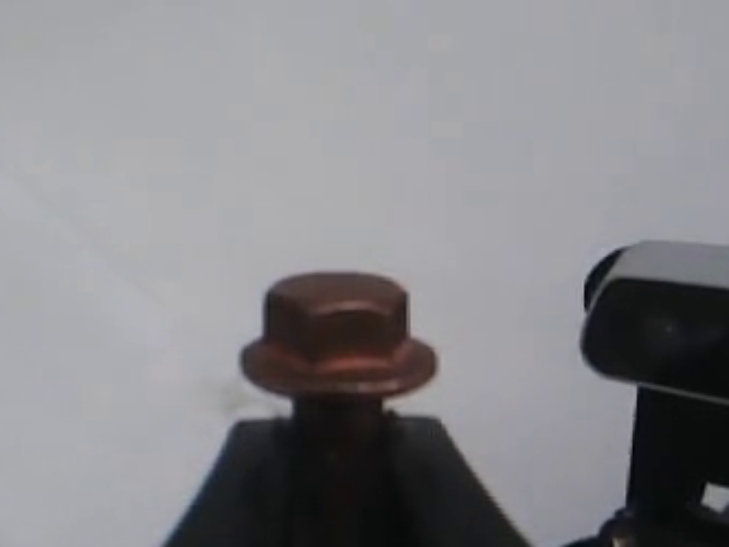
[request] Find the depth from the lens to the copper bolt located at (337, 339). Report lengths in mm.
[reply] 108 millimetres
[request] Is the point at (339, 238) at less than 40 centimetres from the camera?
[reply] no
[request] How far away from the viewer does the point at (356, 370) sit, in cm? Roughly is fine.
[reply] 11 centimetres
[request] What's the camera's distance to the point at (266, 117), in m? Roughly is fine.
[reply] 0.63 metres
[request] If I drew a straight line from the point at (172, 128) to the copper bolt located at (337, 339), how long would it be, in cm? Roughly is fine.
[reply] 55 centimetres
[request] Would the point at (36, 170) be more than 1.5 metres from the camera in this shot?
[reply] no
